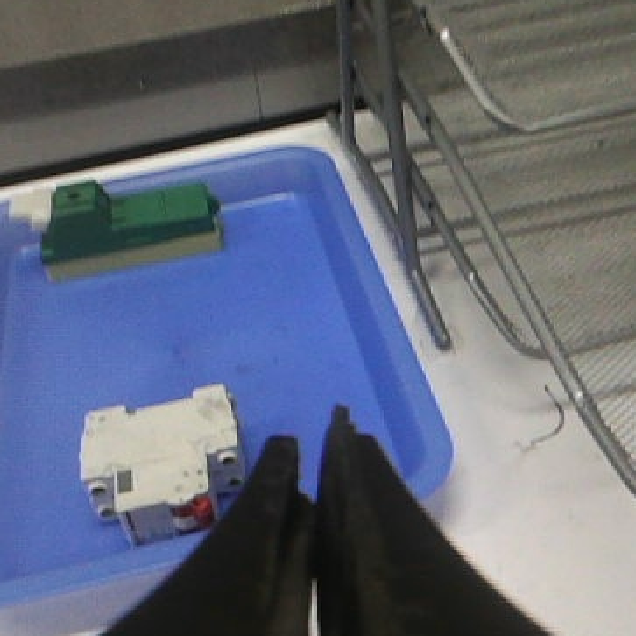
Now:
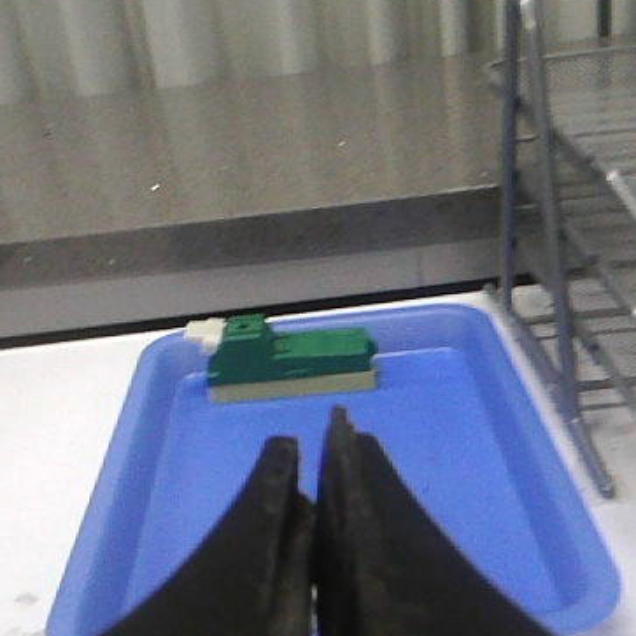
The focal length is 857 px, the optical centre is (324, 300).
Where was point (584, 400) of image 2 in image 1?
[422, 245]
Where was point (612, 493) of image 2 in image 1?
[447, 344]
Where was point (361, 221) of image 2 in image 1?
[191, 53]
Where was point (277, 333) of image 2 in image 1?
[112, 197]
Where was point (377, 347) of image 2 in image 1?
[220, 203]
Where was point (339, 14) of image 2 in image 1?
out of view
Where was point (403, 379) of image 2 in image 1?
[248, 235]
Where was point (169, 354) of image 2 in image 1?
out of view
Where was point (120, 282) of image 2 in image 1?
out of view
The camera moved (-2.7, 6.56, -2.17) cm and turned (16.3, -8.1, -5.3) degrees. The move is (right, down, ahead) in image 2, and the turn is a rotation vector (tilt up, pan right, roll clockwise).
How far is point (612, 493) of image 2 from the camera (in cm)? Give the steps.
Match in image 1: (447, 344)
Lens distortion: small
Corrected for the turn = (447, 344) rotated by (-16.3, 8.1, 5.3) degrees = (569, 623)
Disparity in y = 623 - 493 = 130 px
Pixels from centre = 623 - 300 = 323 px
Depth = (focal length · move down - pixels from centre · move ahead) / disparity = (857 · 6.56 - 323 · (-2.17)) / 130 = (5621.92 - (-700.91)) / 130 = 6322.83 / 130 = 48.6 cm
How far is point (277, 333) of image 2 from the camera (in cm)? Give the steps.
Match in image 1: (112, 197)
Lens distortion: small
Corrected for the turn = (112, 197) rotated by (-16.3, 8.1, 5.3) degrees = (236, 429)
Disparity in y = 429 - 333 = 96 px
Pixels from centre = 429 - 300 = 129 px
Depth = (focal length · move down - pixels from centre · move ahead) / disparity = (857 · 6.56 - 129 · (-2.17)) / 96 = (5621.92 - (-279.93)) / 96 = 5901.85 / 96 = 61.5 cm
